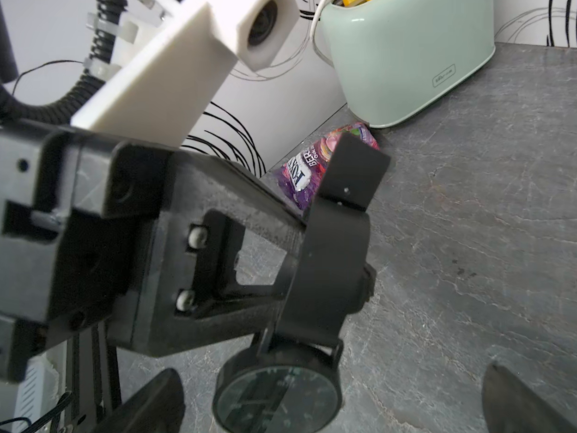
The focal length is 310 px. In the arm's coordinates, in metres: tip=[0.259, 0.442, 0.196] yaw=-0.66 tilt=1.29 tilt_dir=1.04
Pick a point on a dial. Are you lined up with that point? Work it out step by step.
Dial: at (277, 401)
Where the gripper would land if lowered vertically: (336, 381)
Gap right in the picture ≈ -0.019 m
Gap up in the picture ≈ -0.003 m
Picture right, in the arm's axes = (cos(yaw), sin(yaw)) = (cos(-0.66), sin(-0.66)) = (0.790, -0.613)
Picture up, in the arm's axes = (-sin(yaw), cos(yaw)) = (0.613, 0.790)
Move = gap right × picture right + gap up × picture up = -0.019 × (0.790, -0.613) + (-0.003) × (0.613, 0.790) = (-0.017, 0.009) m
New position = tip + move = (0.259, 0.442) + (-0.017, 0.009) = (0.242, 0.451) m
Length of the move = √((-0.017)² + 0.009²) = 0.019 m
Lined up (within 0.02 m)? 0.019 < 0.02, so yes
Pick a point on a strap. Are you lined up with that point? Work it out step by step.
Strap: at (330, 260)
Where the gripper would land if lowered vertically: (336, 381)
Gap right in the picture ≈ 0.009 m
Gap up in the picture ≈ 0.025 m
Picture right, in the arm's axes = (cos(yaw), sin(yaw)) = (cos(-0.66), sin(-0.66)) = (0.790, -0.613)
Picture up, in the arm's axes = (-sin(yaw), cos(yaw)) = (0.613, 0.790)
Move = gap right × picture right + gap up × picture up = 0.009 × (0.790, -0.613) + 0.025 × (0.613, 0.790) = (0.022, 0.014) m
New position = tip + move = (0.259, 0.442) + (0.022, 0.014) = (0.281, 0.456) m
Length of the move = √(0.022² + 0.014²) = 0.026 m
Lined up (within 0.02 m)? 0.026 ≥ 0.02, so no
